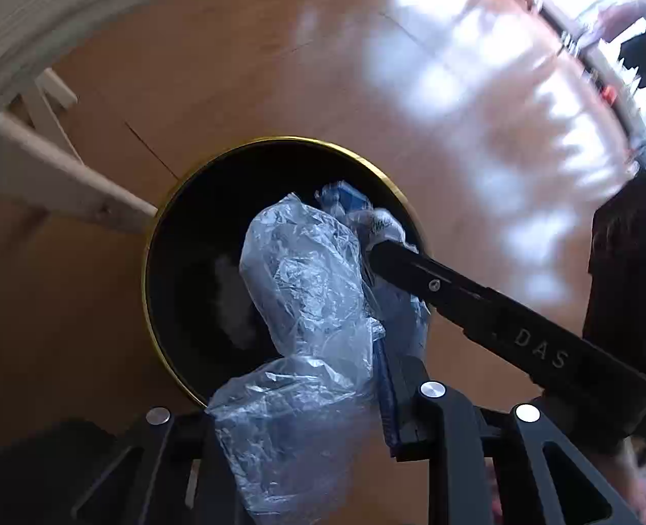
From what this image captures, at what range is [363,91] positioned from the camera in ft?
2.085

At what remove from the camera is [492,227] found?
27.07 inches

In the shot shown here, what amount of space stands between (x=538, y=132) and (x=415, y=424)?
127.6cm

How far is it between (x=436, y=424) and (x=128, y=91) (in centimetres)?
67.0

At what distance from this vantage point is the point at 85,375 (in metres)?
0.309

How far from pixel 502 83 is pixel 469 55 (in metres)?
0.171

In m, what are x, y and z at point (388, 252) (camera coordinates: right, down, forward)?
(0.028, -0.004, 0.133)

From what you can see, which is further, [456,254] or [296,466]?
[456,254]

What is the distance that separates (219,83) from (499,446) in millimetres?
655

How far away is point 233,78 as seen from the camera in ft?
1.743

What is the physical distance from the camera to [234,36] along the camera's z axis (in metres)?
0.554

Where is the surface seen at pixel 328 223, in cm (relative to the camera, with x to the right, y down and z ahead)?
(0.2, -1.6, 12.7)

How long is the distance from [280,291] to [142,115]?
0.543m

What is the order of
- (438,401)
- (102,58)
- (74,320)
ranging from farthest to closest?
(102,58)
(74,320)
(438,401)

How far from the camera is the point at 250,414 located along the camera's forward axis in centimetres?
7.6

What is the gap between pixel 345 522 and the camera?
36.7cm

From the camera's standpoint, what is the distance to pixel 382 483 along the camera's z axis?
0.403m

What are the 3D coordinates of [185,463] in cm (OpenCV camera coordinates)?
(-3.8, 5.5, 6.7)

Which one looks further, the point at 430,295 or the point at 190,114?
the point at 190,114

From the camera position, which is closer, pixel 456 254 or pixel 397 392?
pixel 397 392

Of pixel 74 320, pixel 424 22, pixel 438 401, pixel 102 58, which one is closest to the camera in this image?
pixel 438 401

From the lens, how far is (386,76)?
676 mm

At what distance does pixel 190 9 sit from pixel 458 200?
81.2 cm
